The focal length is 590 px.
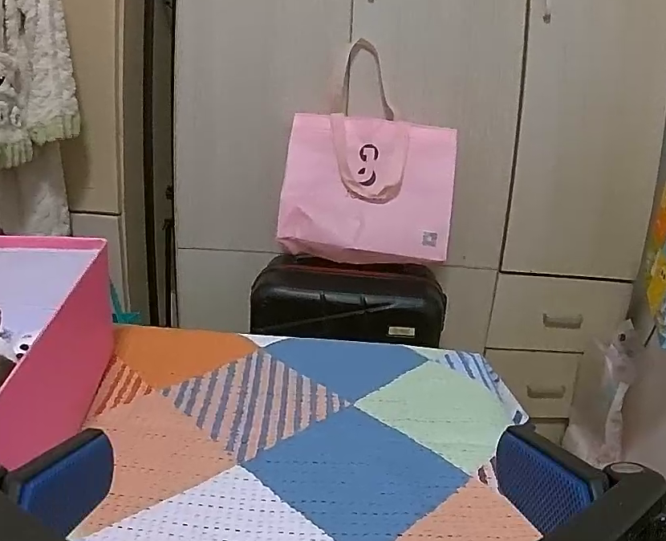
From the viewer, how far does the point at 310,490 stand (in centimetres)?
38.4

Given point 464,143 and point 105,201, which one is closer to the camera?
point 464,143

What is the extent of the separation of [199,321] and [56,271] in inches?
32.52

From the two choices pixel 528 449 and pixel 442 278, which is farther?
pixel 442 278

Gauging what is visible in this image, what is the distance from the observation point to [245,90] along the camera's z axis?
1.15 metres

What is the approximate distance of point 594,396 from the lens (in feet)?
4.18

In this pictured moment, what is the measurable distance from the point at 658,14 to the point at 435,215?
68.1 centimetres

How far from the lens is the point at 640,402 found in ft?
3.89

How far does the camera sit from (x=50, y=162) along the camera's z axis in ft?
4.15

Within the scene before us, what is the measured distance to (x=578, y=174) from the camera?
1.19 meters

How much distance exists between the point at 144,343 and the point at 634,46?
1117mm

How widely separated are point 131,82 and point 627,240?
3.885ft

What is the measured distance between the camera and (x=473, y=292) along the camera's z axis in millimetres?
1284

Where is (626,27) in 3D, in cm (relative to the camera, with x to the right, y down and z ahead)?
(61.7, -51.1, 107.3)

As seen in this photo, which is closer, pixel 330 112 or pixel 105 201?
pixel 330 112

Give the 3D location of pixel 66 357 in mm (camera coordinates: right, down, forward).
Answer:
(-183, 59, 380)

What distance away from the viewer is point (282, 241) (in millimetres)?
1093

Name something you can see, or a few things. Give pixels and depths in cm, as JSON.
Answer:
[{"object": "pink tote bag", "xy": [367, 193], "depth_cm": 108.8}, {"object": "patchwork cloth", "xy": [313, 465], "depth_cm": 40.8}, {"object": "black suitcase", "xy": [349, 305], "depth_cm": 105.3}]
